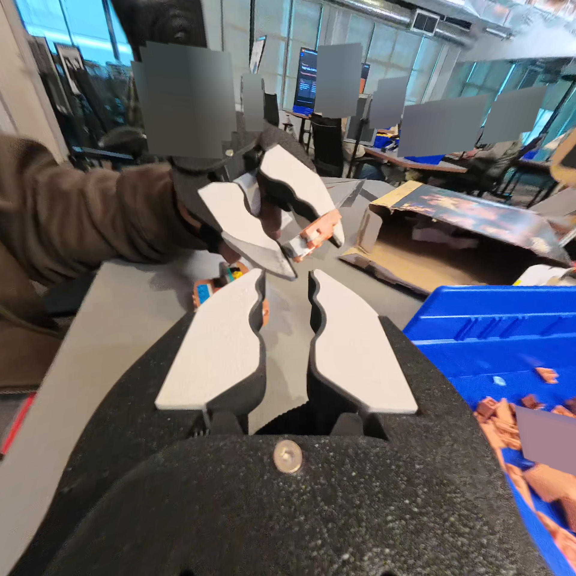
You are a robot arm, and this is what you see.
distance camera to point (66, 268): 31.8 cm
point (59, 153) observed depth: 310.2 cm
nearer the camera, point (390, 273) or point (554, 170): point (390, 273)
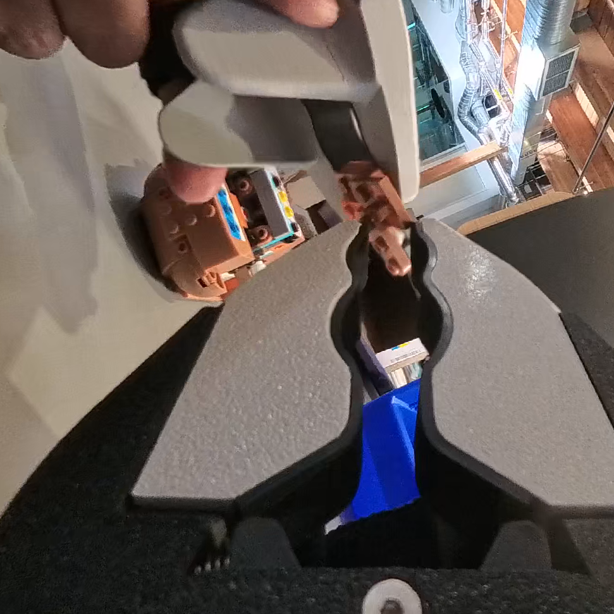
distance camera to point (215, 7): 11.9 cm
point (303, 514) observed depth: 7.5 cm
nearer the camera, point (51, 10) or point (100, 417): point (100, 417)
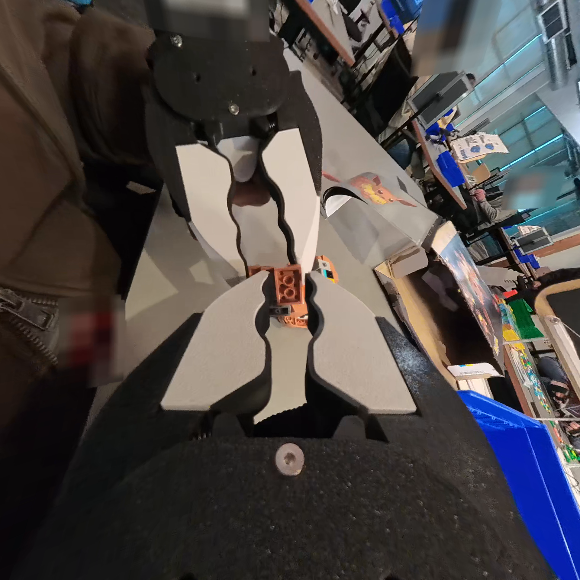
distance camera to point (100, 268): 18.3 cm
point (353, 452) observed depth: 5.1 cm
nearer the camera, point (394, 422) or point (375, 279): point (394, 422)
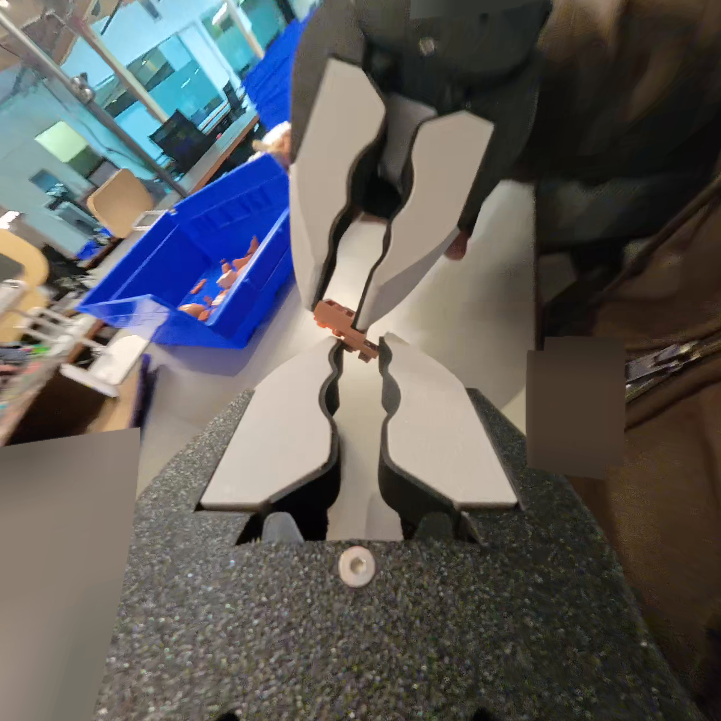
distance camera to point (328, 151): 11.4 cm
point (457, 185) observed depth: 11.5 cm
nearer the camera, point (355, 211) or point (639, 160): point (355, 211)
